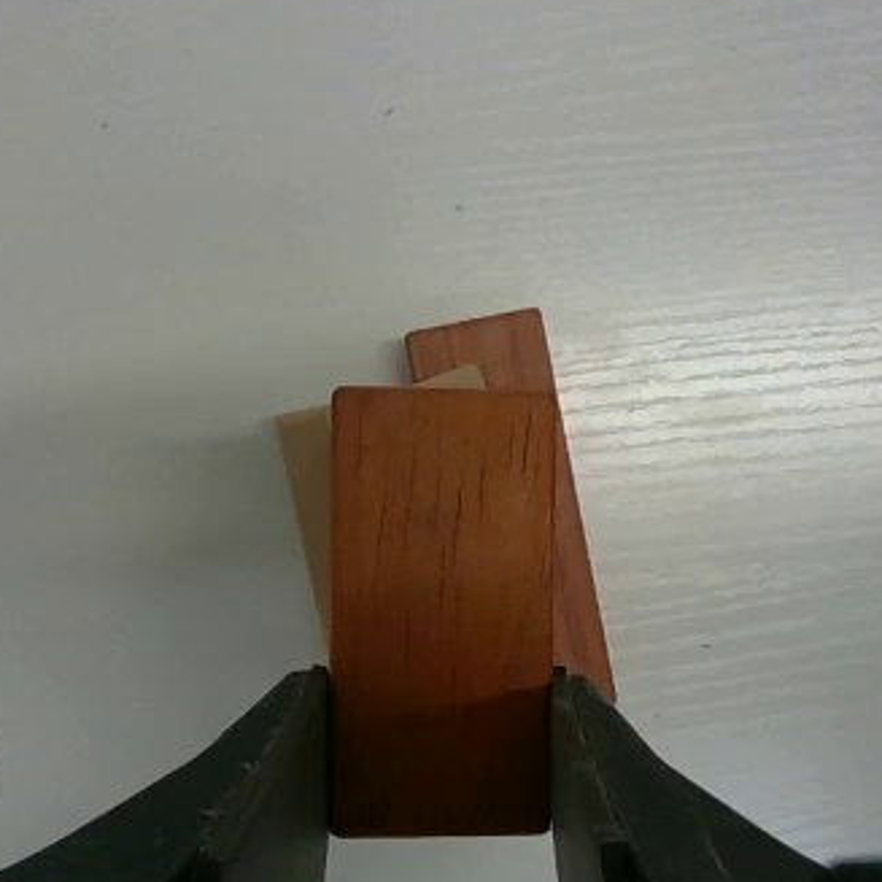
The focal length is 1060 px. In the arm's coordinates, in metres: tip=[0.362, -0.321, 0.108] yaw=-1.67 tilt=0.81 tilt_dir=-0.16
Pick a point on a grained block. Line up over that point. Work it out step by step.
Grained block: pixel (438, 610)
Going straight down, the gripper lands at: (439, 699)
Offset right in the image ≈ 0.000 m
Offset up in the image ≈ 0.014 m
Image right, in the arm's axes = (cos(yaw), sin(yaw)) = (cos(-1.67), sin(-1.67)) = (-0.099, -0.995)
Image up, in the arm's axes = (-sin(yaw), cos(yaw)) = (0.995, -0.099)
Move = offset right * image right + offset up * image up = 0.000 * (-0.099, -0.995) + 0.014 * (0.995, -0.099) = (0.014, -0.001) m
Goal = tip + move = (0.362, -0.321) + (0.014, -0.001) = (0.376, -0.322) m
Length of the move = sqrt(0.014^2 + (-0.001)^2) = 0.014 m
Lined up before the move (within 0.02 m)? 0.014 < 0.02, so yes
